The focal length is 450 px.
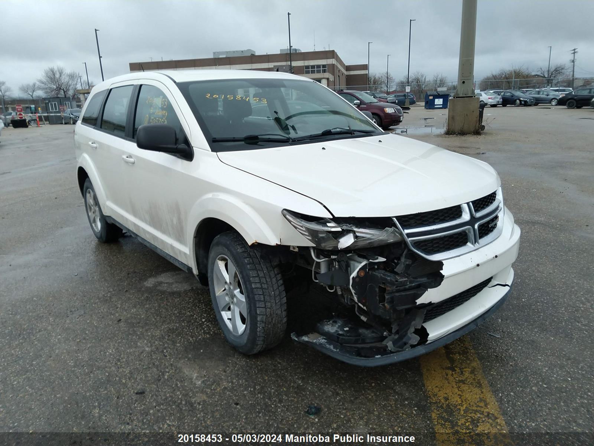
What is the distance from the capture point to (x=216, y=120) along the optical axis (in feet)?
10.9

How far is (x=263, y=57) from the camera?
240ft

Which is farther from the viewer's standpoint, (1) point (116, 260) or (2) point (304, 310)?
(1) point (116, 260)

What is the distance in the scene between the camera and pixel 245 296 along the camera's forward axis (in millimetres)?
2744

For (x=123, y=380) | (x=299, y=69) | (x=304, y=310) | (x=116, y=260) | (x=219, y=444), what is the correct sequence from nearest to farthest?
1. (x=219, y=444)
2. (x=123, y=380)
3. (x=304, y=310)
4. (x=116, y=260)
5. (x=299, y=69)

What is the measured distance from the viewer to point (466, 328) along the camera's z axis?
257 cm

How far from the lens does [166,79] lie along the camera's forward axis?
367cm

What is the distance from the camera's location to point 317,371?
2830 mm

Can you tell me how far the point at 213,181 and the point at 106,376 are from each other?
140cm

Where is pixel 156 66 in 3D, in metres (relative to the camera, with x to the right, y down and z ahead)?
(-22.58, -25.24, 72.81)

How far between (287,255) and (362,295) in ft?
1.87

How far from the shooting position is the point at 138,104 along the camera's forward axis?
4031 mm

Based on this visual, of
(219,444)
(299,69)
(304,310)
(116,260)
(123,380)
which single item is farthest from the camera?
(299,69)

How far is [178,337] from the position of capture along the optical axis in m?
3.26

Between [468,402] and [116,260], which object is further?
[116,260]

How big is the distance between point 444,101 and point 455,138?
20.6 meters

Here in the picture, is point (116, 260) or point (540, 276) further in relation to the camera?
point (116, 260)

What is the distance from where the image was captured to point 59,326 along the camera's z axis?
349 centimetres

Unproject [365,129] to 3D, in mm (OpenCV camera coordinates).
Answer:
(597, -807, 3928)

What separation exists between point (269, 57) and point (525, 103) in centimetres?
4579

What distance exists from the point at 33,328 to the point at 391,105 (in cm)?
1736

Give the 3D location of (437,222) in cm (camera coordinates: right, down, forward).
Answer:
(76, 0, 245)

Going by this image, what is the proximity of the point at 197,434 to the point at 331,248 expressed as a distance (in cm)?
120
